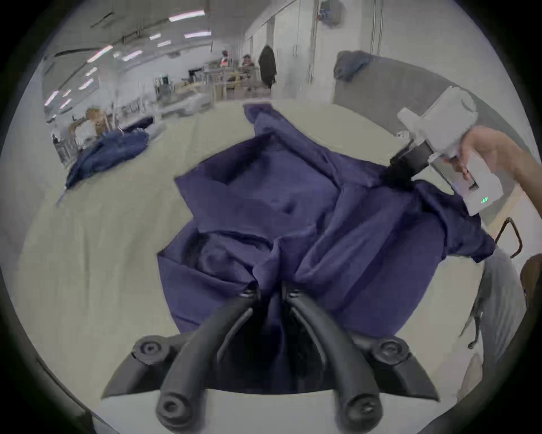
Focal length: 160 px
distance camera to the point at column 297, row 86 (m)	2.183
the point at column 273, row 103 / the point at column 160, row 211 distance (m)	0.734
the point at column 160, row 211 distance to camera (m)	0.188
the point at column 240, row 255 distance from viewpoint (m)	0.136
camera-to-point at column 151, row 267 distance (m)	0.137
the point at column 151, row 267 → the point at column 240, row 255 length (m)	0.105
